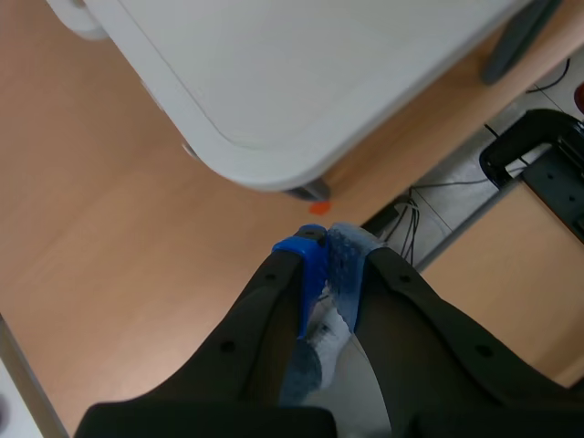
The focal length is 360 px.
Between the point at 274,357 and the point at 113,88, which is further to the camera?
the point at 113,88

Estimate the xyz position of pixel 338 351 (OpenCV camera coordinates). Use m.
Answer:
(0.137, 0.401, 1.143)

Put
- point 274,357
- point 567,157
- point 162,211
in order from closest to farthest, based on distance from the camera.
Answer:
point 274,357 < point 567,157 < point 162,211

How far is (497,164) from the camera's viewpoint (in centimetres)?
49.5

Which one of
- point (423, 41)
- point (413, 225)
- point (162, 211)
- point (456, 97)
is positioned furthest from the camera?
point (413, 225)

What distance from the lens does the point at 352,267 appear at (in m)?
0.110

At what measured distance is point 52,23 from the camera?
56.9 cm

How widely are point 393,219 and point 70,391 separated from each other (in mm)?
567

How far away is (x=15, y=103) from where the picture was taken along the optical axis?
0.571 m

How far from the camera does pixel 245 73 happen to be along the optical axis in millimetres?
231

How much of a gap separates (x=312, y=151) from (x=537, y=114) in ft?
0.944

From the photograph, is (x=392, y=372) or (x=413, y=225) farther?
(x=413, y=225)

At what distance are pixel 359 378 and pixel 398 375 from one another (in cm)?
119.9

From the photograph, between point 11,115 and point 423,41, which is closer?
point 423,41

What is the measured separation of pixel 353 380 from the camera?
117.8 centimetres

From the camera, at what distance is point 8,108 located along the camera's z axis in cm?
57.2

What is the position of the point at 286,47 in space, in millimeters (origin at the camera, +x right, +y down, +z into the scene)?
(-6, -113, 226)

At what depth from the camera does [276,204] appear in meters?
0.468

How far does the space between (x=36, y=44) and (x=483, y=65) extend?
662 millimetres

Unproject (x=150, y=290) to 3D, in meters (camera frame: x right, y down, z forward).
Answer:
(-0.207, 0.092, 0.509)

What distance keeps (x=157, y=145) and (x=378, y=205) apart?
1.066ft

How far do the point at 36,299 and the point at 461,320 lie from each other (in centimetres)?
64.6

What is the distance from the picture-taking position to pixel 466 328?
0.071 m
